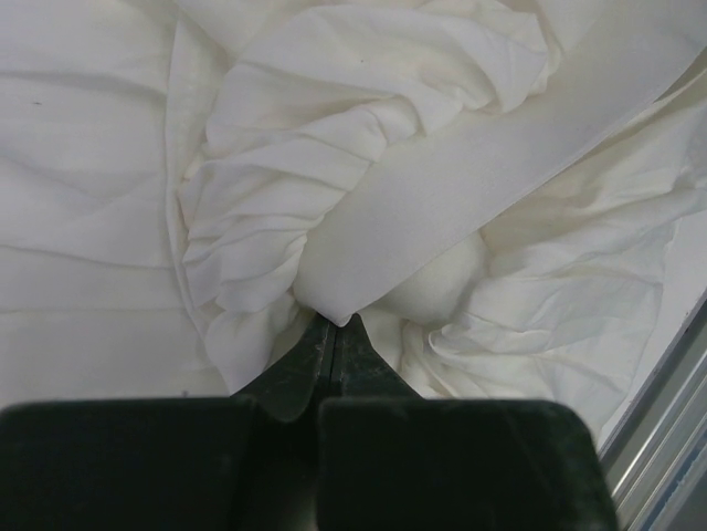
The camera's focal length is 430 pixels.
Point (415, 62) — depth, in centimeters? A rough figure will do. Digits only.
13

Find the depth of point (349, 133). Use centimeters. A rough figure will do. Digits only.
12

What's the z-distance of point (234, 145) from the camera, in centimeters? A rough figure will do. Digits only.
13

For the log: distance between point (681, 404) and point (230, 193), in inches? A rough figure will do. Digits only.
13

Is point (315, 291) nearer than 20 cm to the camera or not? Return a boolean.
True

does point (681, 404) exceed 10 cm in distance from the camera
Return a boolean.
True

